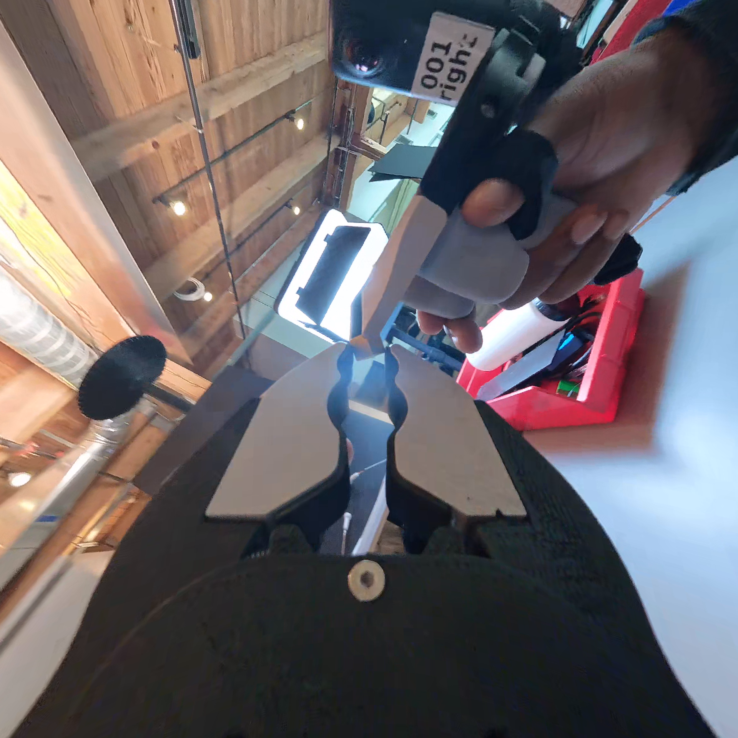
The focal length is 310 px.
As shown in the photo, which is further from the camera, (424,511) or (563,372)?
(563,372)

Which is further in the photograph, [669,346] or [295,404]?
[669,346]

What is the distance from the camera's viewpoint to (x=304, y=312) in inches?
20.43

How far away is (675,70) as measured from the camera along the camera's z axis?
12.6 cm

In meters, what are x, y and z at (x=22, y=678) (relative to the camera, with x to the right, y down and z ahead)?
(-3.369, 3.010, 3.013)

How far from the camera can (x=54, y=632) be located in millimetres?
3200

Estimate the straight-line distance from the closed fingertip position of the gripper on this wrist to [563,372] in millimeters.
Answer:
359

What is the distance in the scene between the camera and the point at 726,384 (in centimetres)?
26.0

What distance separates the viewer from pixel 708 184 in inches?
15.52

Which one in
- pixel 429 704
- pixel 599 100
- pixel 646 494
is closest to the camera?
pixel 429 704

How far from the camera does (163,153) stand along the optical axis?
8.898ft

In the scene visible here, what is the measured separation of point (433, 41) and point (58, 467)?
11.723 ft

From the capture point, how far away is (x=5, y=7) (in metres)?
1.557

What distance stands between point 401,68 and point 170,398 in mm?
1495

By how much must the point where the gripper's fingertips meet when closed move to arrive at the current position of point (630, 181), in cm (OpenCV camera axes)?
(12.2, -7.8, 0.0)

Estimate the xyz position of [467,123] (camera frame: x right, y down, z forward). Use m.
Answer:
(0.034, -0.086, 0.109)

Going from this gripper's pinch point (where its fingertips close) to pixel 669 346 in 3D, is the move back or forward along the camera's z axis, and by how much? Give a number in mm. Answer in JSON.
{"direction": "forward", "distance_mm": 186}

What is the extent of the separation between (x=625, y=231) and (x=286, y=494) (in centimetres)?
18.8

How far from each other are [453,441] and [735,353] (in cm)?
34.7

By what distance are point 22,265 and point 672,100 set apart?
8.628 ft

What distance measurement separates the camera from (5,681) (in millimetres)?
2978

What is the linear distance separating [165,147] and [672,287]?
3651 millimetres

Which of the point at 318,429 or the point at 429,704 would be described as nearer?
the point at 429,704

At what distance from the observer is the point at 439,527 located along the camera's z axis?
0.202 ft

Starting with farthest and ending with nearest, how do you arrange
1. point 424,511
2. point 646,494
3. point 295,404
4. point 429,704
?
point 646,494 > point 295,404 > point 424,511 > point 429,704

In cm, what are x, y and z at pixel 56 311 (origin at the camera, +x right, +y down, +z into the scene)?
(-205.5, -37.8, 203.8)

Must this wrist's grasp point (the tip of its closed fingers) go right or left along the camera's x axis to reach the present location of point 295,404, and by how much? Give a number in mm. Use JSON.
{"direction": "left", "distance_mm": 22}
